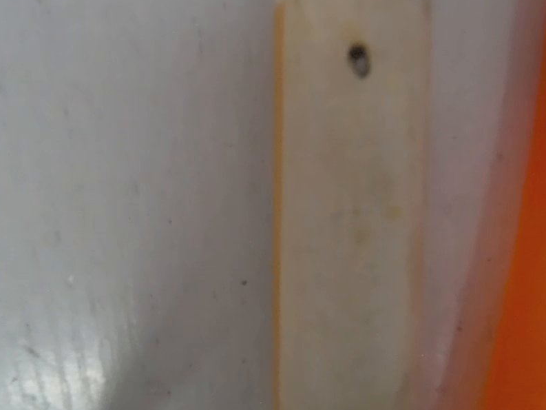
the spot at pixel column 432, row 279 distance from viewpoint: 8.7 centimeters
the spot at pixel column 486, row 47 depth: 7.9 centimeters
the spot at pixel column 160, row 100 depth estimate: 7.4 centimeters
